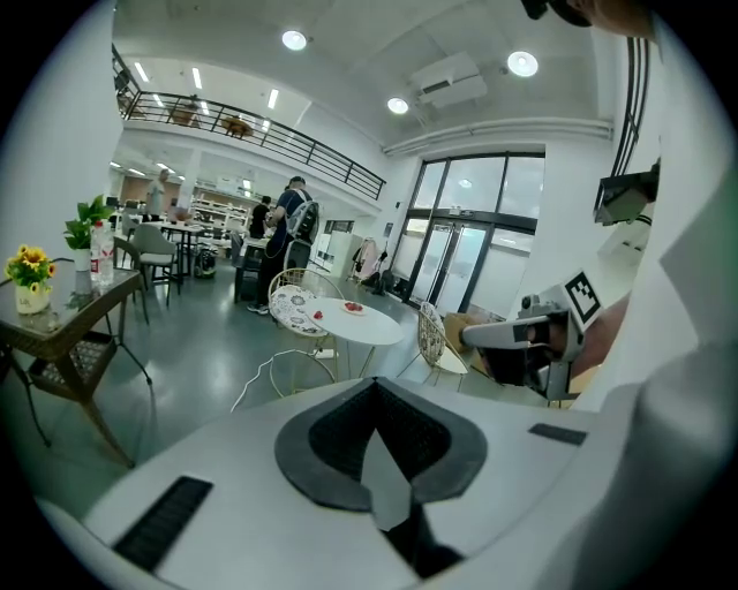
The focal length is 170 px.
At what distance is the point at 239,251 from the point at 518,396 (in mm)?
3831

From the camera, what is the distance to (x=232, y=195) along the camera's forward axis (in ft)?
10.254

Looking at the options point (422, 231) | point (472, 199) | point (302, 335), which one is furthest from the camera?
point (422, 231)

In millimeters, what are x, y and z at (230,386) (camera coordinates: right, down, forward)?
(-878, 574, 833)

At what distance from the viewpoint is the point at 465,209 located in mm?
3612

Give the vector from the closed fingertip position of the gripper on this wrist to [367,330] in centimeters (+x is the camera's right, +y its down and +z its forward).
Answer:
(-2.6, 10.0, 62.6)

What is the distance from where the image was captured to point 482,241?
3377 millimetres

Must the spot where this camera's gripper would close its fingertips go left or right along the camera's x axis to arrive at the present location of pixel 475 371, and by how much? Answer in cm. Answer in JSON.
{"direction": "right", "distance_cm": 140.3}

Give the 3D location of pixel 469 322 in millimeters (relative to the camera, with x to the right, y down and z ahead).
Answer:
(1705, 480, 2778)

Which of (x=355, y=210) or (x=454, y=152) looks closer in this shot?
(x=454, y=152)

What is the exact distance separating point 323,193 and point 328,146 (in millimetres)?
1348

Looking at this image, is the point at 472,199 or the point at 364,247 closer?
the point at 472,199

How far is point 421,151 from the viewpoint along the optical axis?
4.212m

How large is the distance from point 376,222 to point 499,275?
387.5cm

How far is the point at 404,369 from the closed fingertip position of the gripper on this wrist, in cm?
180.7

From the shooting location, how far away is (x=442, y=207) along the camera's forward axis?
4.083 meters

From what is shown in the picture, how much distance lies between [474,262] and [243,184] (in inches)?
222.15

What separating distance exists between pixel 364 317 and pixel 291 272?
65.5cm

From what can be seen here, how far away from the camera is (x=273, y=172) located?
11.085 ft

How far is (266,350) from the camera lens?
4.273ft

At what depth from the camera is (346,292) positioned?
420.6 centimetres

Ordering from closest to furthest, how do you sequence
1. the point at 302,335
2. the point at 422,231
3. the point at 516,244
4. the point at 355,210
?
the point at 302,335, the point at 516,244, the point at 422,231, the point at 355,210

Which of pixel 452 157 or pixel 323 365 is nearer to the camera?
pixel 323 365

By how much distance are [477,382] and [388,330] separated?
71.70 inches

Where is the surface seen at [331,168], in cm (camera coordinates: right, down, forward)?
(-110.9, -349.8, 417.3)

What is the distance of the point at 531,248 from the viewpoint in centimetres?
265.5

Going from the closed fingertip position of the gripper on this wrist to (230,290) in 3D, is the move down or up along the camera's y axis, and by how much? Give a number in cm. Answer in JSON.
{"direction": "up", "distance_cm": 10.3}
